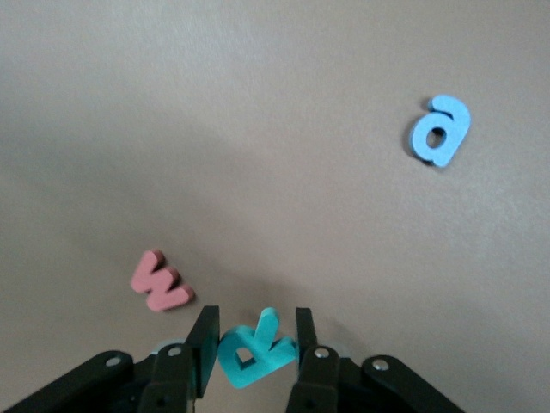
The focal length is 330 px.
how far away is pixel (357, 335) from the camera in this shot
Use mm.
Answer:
Roughly 190mm
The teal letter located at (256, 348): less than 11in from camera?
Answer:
Yes
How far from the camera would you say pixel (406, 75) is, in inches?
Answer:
Roughly 6.8in
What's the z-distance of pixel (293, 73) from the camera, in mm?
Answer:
Roughly 179mm
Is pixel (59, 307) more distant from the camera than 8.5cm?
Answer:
Yes
